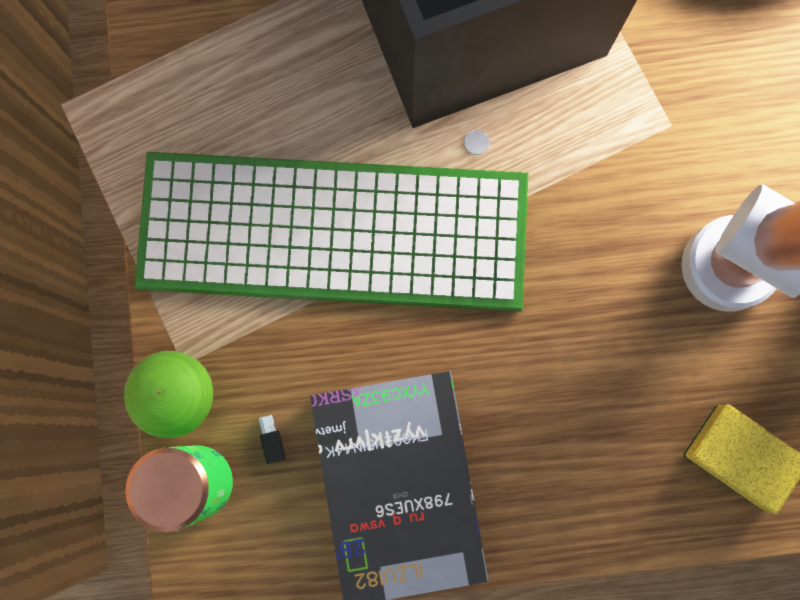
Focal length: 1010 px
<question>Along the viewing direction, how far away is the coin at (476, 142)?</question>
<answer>approx. 95.6 cm</answer>
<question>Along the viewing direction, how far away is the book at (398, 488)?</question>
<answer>approx. 88.3 cm</answer>
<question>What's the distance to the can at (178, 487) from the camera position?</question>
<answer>approx. 79.7 cm</answer>
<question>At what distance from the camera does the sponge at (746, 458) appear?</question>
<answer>approx. 88.5 cm</answer>
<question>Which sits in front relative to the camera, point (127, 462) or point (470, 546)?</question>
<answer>point (470, 546)</answer>
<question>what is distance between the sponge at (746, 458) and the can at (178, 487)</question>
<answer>approx. 48.7 cm</answer>
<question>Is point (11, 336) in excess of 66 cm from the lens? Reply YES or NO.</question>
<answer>YES</answer>
